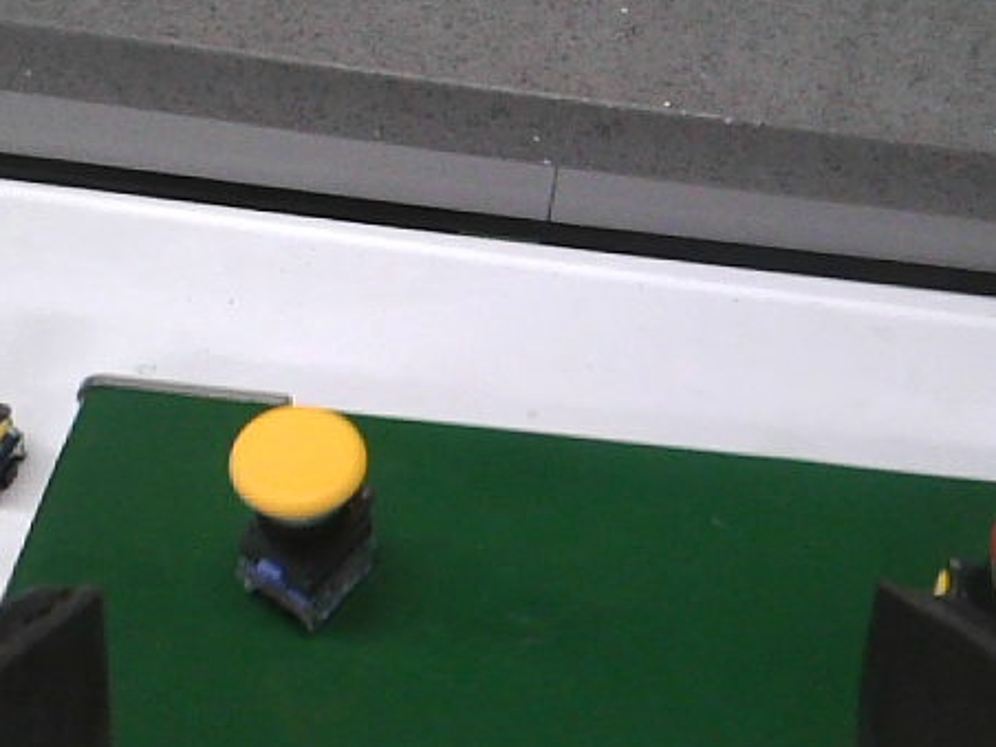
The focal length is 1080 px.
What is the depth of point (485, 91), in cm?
49.6
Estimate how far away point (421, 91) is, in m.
0.500
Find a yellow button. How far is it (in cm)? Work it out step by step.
Location: (298, 461)
Edges: (230, 463), (366, 463)
Size in the image = 366 - 230 = 136 px
Physical size ≈ 3.8 cm
Depth = focal length * physical size / size in the image = 1080 * 3.8 / 136 = 30.2 cm
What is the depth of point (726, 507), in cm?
39.2
